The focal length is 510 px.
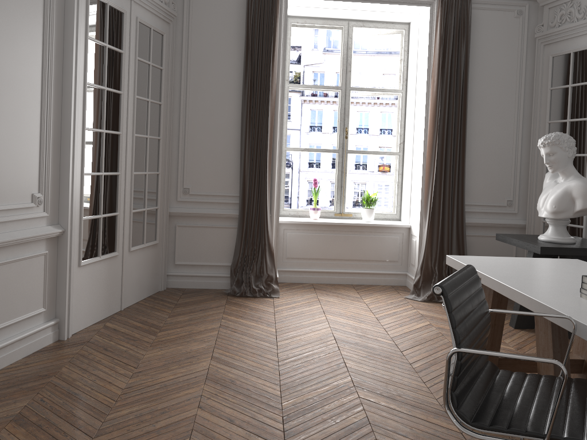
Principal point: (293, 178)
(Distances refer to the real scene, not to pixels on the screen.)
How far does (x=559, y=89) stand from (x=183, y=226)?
3.99 metres

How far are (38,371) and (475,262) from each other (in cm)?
272

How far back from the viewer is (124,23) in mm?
4155

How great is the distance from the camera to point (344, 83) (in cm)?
590

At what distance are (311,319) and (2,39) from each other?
3.04 m

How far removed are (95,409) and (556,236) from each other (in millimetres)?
3620

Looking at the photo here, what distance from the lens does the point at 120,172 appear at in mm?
4200

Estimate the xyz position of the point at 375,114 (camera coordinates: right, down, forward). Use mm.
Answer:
(1418, -1112, 8794)

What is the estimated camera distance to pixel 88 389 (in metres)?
2.83

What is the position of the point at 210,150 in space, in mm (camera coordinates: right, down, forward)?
(-851, -291, 5172)

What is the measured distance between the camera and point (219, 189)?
204 inches

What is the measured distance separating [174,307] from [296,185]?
457cm

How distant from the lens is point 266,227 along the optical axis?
202 inches

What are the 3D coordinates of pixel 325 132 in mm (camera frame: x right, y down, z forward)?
(553, -814, 8804)

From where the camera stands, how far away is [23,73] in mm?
3173

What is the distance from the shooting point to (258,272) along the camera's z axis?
5.06 meters

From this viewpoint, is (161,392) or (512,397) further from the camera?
(161,392)

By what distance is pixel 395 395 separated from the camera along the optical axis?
9.55 feet

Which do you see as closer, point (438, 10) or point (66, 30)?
point (66, 30)

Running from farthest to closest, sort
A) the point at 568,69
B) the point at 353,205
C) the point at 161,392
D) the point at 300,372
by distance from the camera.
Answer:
1. the point at 353,205
2. the point at 568,69
3. the point at 300,372
4. the point at 161,392

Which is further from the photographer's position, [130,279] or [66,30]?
[130,279]

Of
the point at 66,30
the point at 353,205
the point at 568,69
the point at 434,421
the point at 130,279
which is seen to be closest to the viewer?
the point at 434,421

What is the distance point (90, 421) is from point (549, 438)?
6.76 ft
